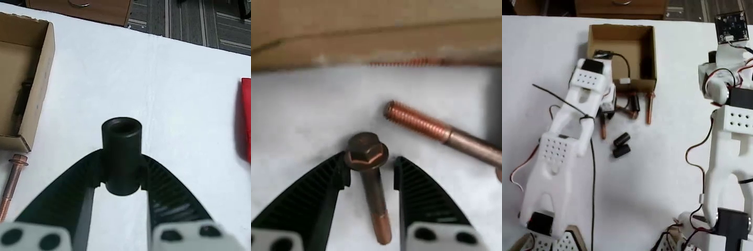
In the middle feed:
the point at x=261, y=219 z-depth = 0.081 metres
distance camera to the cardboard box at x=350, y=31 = 0.095 metres
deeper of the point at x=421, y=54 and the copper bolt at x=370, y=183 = The copper bolt at x=370, y=183
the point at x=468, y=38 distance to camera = 0.095 metres
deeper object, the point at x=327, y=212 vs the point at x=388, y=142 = The point at x=388, y=142
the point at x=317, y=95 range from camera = 0.107 metres
